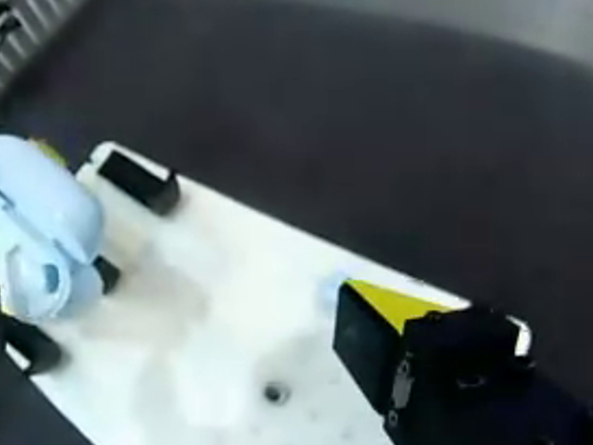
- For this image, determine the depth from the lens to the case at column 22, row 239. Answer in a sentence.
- The estimated depth of the case at column 22, row 239 from the camera is 114 millimetres.
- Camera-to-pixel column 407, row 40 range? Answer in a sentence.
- The camera's distance to pixel column 407, row 40 comes out to 302 millimetres.
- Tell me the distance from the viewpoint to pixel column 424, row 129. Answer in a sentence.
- The camera is separated from pixel column 424, row 129 by 268 millimetres.
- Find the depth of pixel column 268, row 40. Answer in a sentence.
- The depth of pixel column 268, row 40 is 330 millimetres.
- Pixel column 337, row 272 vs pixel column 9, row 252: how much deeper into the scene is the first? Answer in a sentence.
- Measured from the camera, pixel column 337, row 272 sits behind pixel column 9, row 252 by 122 millimetres.
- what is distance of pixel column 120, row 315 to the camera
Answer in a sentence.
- The photo places pixel column 120, row 315 at a depth of 246 millimetres.
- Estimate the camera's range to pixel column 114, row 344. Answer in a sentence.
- The depth at pixel column 114, row 344 is 239 millimetres.
